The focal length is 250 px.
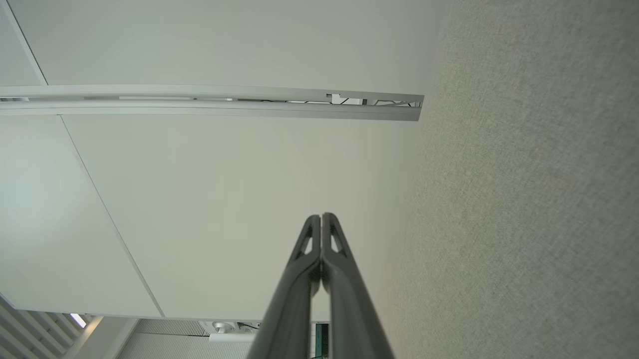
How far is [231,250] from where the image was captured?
2.968 ft

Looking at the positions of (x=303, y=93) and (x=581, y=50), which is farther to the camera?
(x=303, y=93)

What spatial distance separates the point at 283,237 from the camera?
2.848 ft

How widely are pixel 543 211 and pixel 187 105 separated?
2.446 ft

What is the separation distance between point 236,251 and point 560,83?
0.92m

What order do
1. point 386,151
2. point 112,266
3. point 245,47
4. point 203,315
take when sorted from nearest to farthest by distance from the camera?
point 245,47 → point 386,151 → point 112,266 → point 203,315

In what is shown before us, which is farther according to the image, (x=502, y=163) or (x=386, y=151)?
(x=386, y=151)

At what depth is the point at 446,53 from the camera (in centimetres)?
28.9

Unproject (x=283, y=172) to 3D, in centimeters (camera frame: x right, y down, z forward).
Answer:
(-10.5, -8.0, 74.8)

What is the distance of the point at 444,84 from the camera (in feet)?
0.95

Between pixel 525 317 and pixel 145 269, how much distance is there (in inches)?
45.31

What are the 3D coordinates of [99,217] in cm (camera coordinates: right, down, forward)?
(-70.9, 6.0, 78.7)

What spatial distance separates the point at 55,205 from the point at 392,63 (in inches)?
42.95

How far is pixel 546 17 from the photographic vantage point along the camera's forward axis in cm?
14.6

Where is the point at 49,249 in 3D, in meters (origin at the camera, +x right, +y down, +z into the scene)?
(-0.959, 0.180, 0.849)

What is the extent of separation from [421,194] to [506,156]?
0.16 meters

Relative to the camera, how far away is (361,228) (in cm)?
83.7

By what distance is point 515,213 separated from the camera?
0.17 meters

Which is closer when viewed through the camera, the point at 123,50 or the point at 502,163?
the point at 502,163

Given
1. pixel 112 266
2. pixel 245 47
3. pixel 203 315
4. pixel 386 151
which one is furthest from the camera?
pixel 203 315

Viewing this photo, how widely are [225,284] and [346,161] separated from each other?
0.69 meters

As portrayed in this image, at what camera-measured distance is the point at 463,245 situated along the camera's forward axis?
0.753 ft

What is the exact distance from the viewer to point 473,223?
0.22 meters
